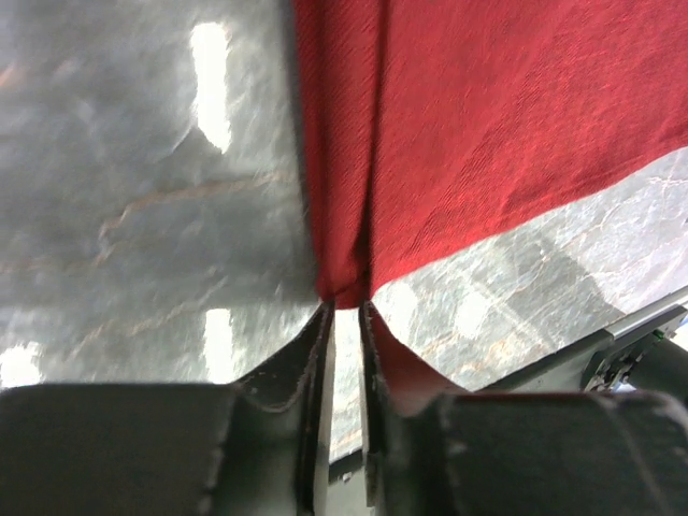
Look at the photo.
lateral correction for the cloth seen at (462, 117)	Right
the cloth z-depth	0.139 m
